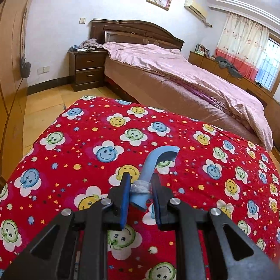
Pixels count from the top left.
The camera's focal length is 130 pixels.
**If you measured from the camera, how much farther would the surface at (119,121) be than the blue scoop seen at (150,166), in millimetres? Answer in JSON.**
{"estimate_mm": 111}

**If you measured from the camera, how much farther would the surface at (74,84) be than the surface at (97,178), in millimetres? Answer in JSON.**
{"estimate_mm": 1264}

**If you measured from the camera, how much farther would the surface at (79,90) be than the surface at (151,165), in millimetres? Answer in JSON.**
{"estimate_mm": 1355}

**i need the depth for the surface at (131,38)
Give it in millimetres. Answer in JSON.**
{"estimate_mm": 1646}

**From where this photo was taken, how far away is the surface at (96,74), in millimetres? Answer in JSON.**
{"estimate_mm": 1472}

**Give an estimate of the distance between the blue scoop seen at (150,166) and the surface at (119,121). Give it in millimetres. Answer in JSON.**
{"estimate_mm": 132}

